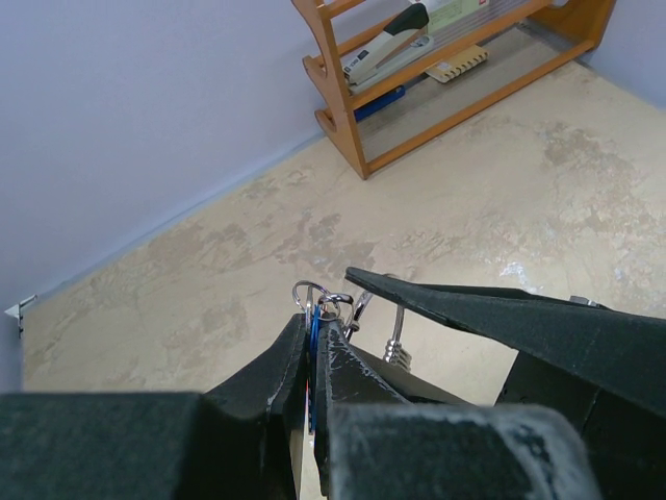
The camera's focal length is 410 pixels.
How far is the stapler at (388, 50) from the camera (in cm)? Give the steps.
True size ≈ 5.4 cm
Opposite edges: (378, 36), (401, 67)
Size in pixels = sqrt((401 - 378)^2 + (67 - 36)^2) = 39 px
Distance = focal length * true size / size in pixels = 410 * 5.4 / 39 = 56.8 cm
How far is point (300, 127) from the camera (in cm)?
79.0
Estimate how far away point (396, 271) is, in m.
0.599
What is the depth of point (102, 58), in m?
0.562
